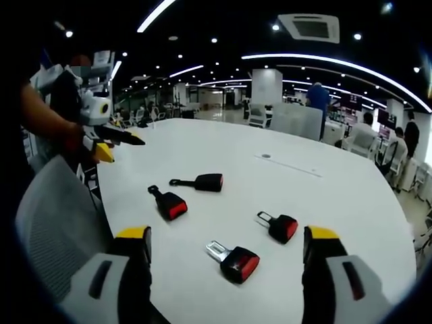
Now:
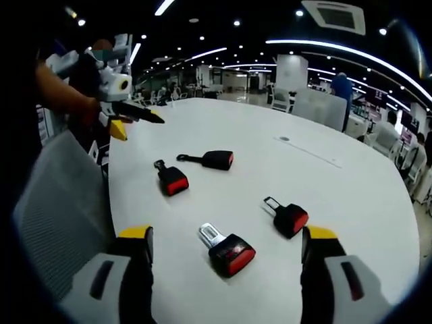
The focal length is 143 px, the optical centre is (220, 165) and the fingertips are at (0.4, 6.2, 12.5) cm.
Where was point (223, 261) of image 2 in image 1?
[235, 269]
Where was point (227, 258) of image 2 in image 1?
[238, 267]
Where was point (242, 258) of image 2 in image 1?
[250, 265]
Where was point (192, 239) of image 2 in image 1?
[201, 257]
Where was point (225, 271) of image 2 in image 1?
[238, 277]
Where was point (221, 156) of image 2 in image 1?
[212, 179]
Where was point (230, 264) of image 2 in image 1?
[241, 271]
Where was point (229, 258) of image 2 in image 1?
[239, 266]
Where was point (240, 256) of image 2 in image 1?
[248, 263]
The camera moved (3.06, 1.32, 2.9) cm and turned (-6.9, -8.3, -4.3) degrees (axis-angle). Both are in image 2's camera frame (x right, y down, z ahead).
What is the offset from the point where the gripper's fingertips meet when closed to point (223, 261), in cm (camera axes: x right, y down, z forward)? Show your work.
Match in image 1: (235, 269)
Lens distortion: significant, but it mostly cancels in the depth
Corrected for the turn = (235, 269) rotated by (6.9, 8.3, 4.3) degrees = (248, 248)
Shift in x = 248 - 223 = 25 px
Pixels from centre = 248 - 220 = 28 px
Depth = (focal length * move right - pixels from centre * move ahead) / shift = (143 * 3.06 - 28 * 2.9) / 25 = (437.58 - 81.2) / 25 = 356.38 / 25 = 14.3 cm
Right of the camera: about 0.3 cm
Down from the camera: about 11.4 cm
From the fingertips = (right, down, depth) - fingertips = (0.3, 11.4, 14.3) - (0.4, 6.2, 12.5) = (-0.1, 5.2, 1.8) cm
Is that point where the fingertips would close? no
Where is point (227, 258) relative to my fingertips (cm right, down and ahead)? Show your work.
Match in image 1: (238, 267)
Lens distortion: significant, but it mostly cancels in the depth
Corrected for the turn = (238, 267) rotated by (6.9, 8.3, 4.3) degrees = (251, 247)
Shift in x = 251 - 227 = 24 px
Pixels from centre = 251 - 220 = 31 px
Depth = (focal length * move right - pixels from centre * move ahead) / shift = (143 * 3.06 - 31 * 2.9) / 24 = (437.58 - 89.9) / 24 = 347.68 / 24 = 14.5 cm
Right of the camera: about 0.7 cm
Down from the camera: about 11.2 cm
From the fingertips = (right, down, depth) - fingertips = (0.7, 11.2, 14.5) - (0.4, 6.2, 12.5) = (0.3, 5.0, 2.0) cm
Is that point where the fingertips would close? no
